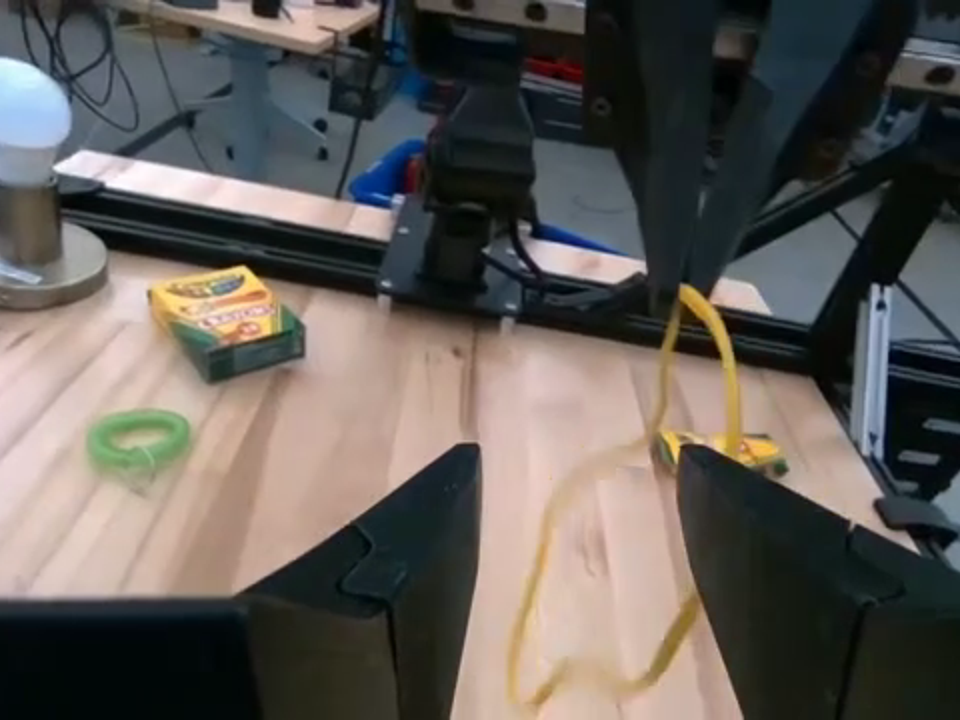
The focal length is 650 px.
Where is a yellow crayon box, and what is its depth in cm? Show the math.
Location: (237, 331)
Opposite edges: (173, 335), (280, 304)
Span in the image = √((280 - 173)² + (335 - 304)²) = 111 px
Actual span ≈ 7.5 cm
Depth = focal length × actual span / span in the image = 650 × 7.5 / 111 = 43.9 cm
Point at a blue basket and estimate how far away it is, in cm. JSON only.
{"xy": [375, 187], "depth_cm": 195.4}
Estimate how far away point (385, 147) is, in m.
3.066
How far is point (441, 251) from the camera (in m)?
0.546
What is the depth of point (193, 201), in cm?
62.4
